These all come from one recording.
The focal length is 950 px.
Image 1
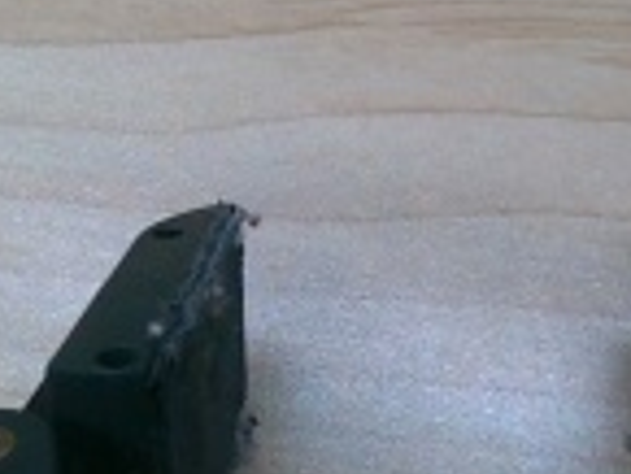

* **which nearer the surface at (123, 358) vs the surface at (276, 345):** The surface at (123, 358)
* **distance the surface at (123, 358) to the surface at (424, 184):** 6.1 centimeters
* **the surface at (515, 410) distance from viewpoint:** 10.7 centimeters
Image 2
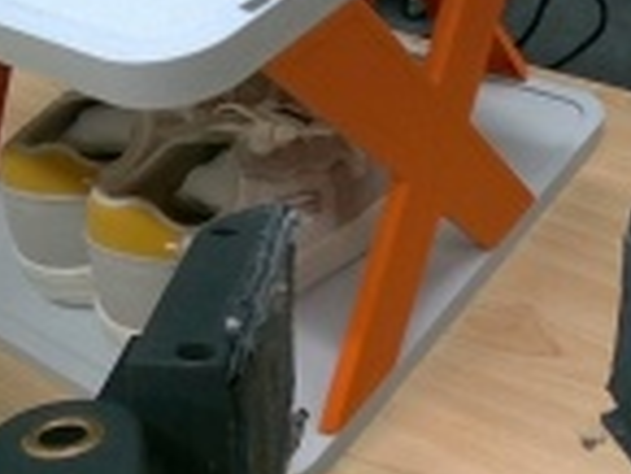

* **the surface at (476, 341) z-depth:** 36.1 centimeters
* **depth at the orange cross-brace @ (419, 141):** 29.8 centimeters
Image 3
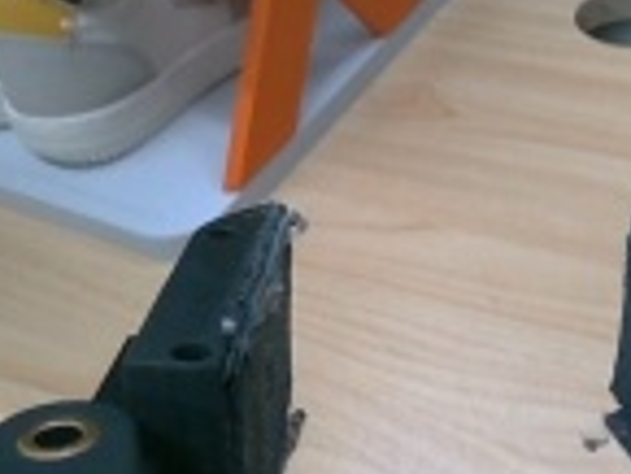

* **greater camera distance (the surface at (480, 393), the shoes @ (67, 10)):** The shoes @ (67, 10)
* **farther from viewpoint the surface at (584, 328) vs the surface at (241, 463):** The surface at (584, 328)
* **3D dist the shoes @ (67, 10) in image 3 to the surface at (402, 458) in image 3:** 19.6 centimeters
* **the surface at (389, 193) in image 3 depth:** 34.5 centimeters
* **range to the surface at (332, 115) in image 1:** 12.9 centimeters
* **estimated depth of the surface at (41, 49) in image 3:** 34.3 centimeters
